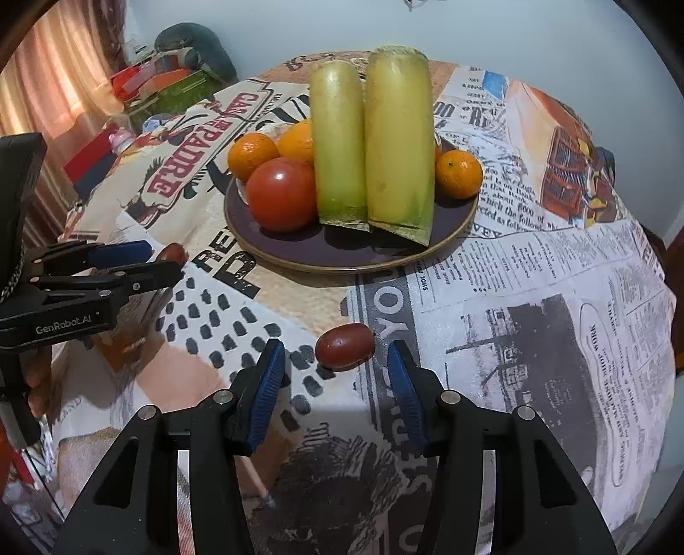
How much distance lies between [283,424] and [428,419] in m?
0.068

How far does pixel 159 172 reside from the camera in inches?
9.27

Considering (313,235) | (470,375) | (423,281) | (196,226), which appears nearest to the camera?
(470,375)

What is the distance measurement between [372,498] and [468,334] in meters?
0.093

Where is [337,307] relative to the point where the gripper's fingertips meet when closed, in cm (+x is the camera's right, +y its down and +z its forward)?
(0.1, -2.4, 1.2)

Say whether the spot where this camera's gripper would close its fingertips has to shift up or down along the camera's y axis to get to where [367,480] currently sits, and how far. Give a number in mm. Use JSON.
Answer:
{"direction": "down", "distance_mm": 48}

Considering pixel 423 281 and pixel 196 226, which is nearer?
pixel 423 281

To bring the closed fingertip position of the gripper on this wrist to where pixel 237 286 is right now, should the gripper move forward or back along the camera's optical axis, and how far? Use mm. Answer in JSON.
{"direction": "forward", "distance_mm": 25}

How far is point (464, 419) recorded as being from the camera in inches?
2.43

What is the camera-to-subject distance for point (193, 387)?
0.119m

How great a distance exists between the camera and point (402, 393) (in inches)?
3.43

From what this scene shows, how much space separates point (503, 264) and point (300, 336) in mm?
134

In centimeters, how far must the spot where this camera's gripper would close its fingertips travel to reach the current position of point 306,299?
3.5

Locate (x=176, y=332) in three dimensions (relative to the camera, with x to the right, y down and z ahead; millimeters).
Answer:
(-97, 30, 141)

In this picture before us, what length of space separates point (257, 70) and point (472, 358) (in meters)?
1.609

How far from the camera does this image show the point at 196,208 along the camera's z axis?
207mm

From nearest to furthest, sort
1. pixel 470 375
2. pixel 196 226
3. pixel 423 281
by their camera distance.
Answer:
pixel 470 375, pixel 423 281, pixel 196 226

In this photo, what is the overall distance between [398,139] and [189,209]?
189 millimetres

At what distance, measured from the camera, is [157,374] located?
0.123 meters

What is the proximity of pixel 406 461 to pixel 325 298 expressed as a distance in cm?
9.4

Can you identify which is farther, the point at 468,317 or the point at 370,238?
the point at 370,238

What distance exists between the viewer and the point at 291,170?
0.474 feet

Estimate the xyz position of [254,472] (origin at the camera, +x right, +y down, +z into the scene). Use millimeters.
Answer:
(-36, 85, 92)

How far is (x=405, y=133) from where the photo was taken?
0.111 m

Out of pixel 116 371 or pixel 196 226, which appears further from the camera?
pixel 196 226

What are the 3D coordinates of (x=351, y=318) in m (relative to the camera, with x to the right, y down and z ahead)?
(0.009, 0.018, 0.137)

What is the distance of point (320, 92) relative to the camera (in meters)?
0.127
